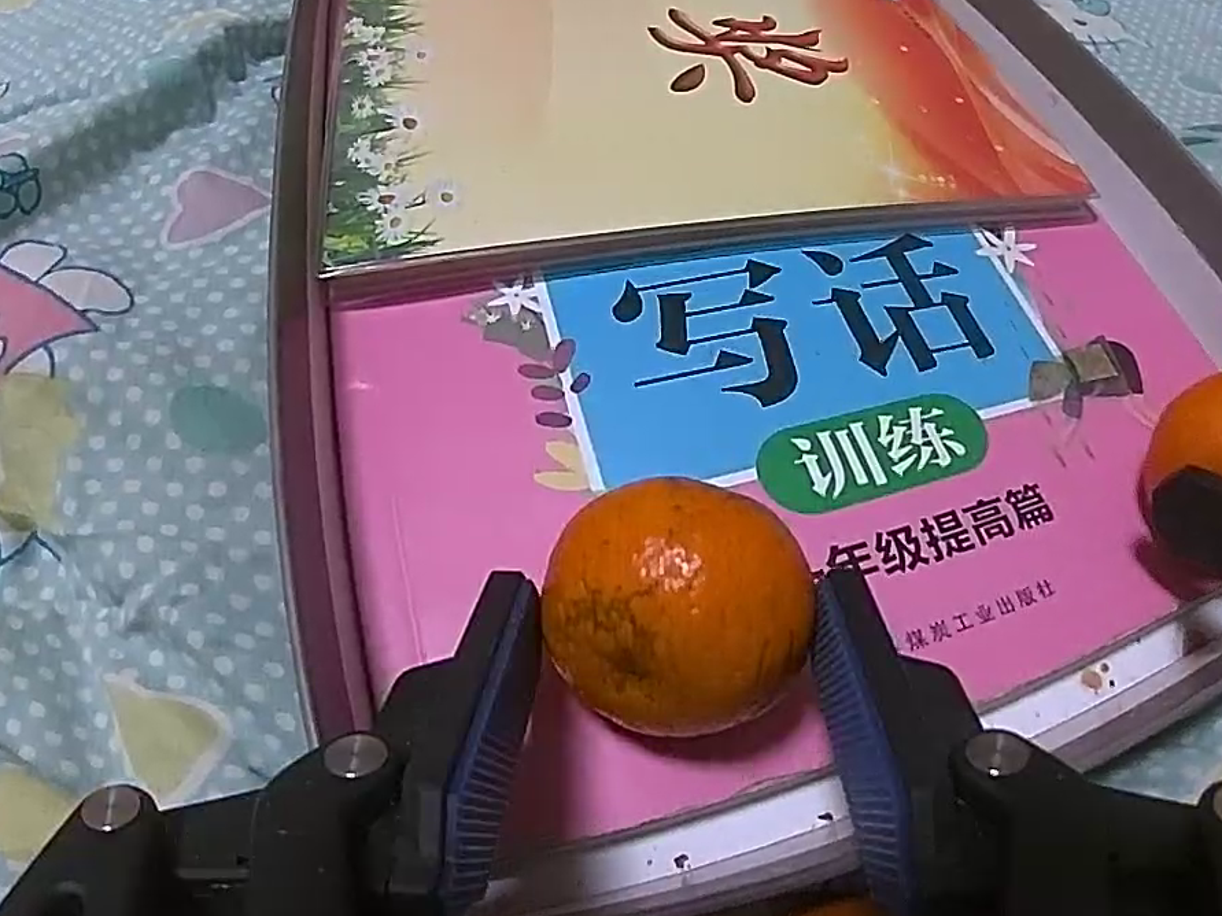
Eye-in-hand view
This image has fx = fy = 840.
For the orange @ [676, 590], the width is 1.5 in.
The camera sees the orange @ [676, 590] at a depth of 4.2 in.
